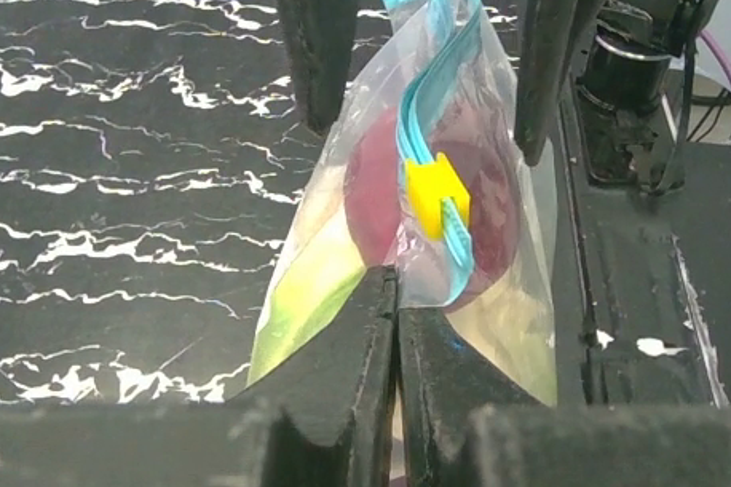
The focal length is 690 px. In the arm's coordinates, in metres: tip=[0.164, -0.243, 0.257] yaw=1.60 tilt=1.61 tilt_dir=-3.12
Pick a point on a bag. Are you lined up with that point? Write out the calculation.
Bag: at (425, 200)
Spot straight below the gripper: below the image
Offset right in the image ≈ 0.006 m
Offset up in the image ≈ 0.007 m
Image right, in the arm's axes = (cos(yaw), sin(yaw)) = (cos(1.60), sin(1.60)) = (-0.029, 1.000)
Image up, in the arm's axes = (-sin(yaw), cos(yaw)) = (-1.000, -0.029)
Move = offset right · image right + offset up · image up = 0.006 · (-0.029, 1.000) + 0.007 · (-1.000, -0.029) = (-0.007, 0.006) m
New position = tip + move = (0.164, -0.243) + (-0.007, 0.006) = (0.157, -0.237) m
Distance to move = √((-0.007)² + 0.006²) = 0.009 m
Lined up (within 0.02 m)? 0.009 < 0.02, so yes
